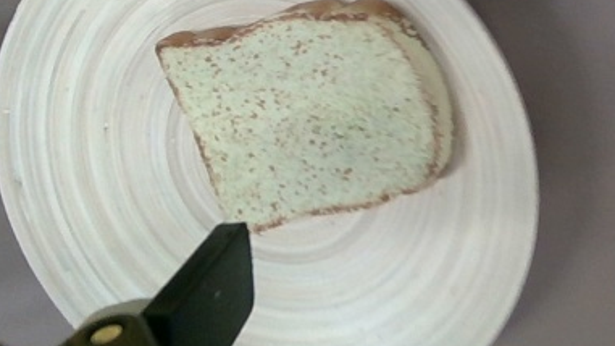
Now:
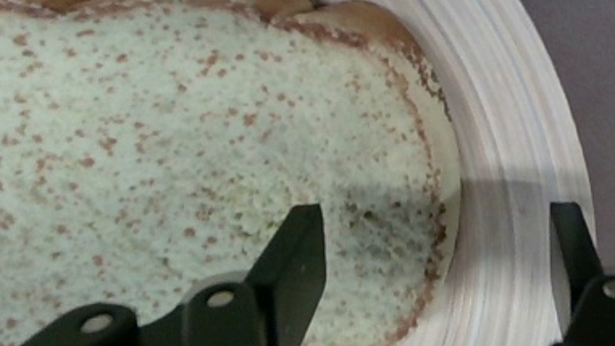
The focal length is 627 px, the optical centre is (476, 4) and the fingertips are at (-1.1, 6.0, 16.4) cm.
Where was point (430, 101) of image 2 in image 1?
[409, 40]
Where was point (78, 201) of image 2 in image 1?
[254, 138]
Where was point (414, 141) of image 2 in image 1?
[404, 62]
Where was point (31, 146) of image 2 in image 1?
[226, 113]
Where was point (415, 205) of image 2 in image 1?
[416, 98]
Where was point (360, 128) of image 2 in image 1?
[377, 62]
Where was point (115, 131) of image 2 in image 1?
[263, 96]
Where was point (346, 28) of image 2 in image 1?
[356, 12]
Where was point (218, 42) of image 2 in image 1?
[299, 36]
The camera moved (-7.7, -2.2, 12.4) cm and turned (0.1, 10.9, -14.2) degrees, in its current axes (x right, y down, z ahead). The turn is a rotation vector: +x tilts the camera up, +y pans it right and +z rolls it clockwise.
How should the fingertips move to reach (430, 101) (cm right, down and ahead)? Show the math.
Match in image 1: (409, 40)
Lens distortion: small
Without the rotation = (409, 40) rotated by (-0.1, -10.9, 14.2) degrees = (278, 9)
Parallax in x = 278 - 430 = -152 px
Pixels from centre = 278 - 476 = -198 px
Depth = (focal length * move right - pixels from centre * move ahead) / parallax = (627 * (-7.7) - (-198) * 12.4) / (-152) = (-4827.9 - (-2455.2)) / (-152) = -2372.7 / (-152) = 15.6 cm
Right of the camera = (x - centre x) * depth / focal length = (430 - 476) * 15.6 / 627 = -1.1 cm
Down from the camera = (y - centre y) * depth / focal length = (101 - 4) * 15.6 / 627 = 2.4 cm
From the fingertips = (right, down, depth) - fingertips = (-1.1, 2.4, 15.6) - (-1.1, 6.0, 16.4) = (0.0, -3.6, -0.8) cm
Between the fingers? no
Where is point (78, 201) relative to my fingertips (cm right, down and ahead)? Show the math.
Match in image 1: (254, 138)
Lens distortion: small
Without the rotation = (254, 138) rotated by (-0.1, -10.9, 14.2) degrees = (79, 72)
Parallax in y = 72 - 201 = -129 px
Pixels from centre = 72 - 4 = 68 px
Depth = (focal length * move down - pixels from centre * move ahead) / parallax = (627 * (-2.2) - 68 * 12.4) / (-129) = (-1379.4 - 843.2) / (-129) = -2222.6 / (-129) = 17.2 cm
Right of the camera: about -11.1 cm
Down from the camera: about 5.5 cm
From the fingertips = (right, down, depth) - fingertips = (-11.1, 5.5, 17.2) - (-1.1, 6.0, 16.4) = (-10.0, -0.5, 0.8) cm
Between the fingers? no
